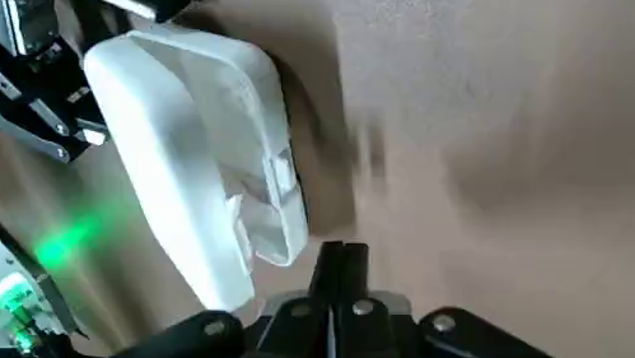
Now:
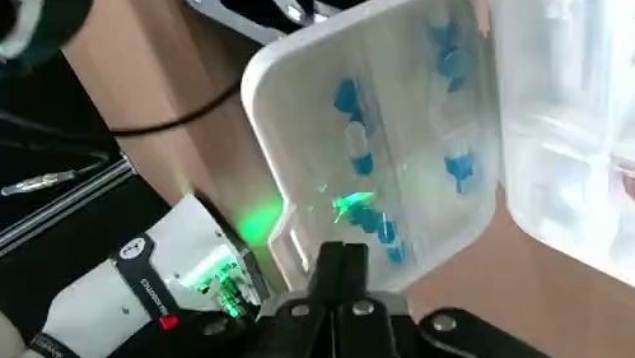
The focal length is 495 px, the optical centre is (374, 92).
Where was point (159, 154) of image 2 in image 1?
out of view
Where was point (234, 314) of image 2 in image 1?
[30, 345]
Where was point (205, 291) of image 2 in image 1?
out of view
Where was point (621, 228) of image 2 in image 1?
[243, 212]
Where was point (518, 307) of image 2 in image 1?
hidden
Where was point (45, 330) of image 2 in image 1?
out of view
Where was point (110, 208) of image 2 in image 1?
out of view
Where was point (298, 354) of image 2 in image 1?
on the gripper
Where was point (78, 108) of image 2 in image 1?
out of view
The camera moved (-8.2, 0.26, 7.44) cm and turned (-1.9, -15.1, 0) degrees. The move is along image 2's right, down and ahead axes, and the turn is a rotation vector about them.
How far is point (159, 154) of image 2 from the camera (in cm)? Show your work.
Same point in image 1: out of view, so can't triangulate
Depth by eye ≈ 85.0 cm
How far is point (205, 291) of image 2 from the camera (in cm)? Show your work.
Same point in image 1: out of view, so can't triangulate
Depth by eye ≈ 71.8 cm
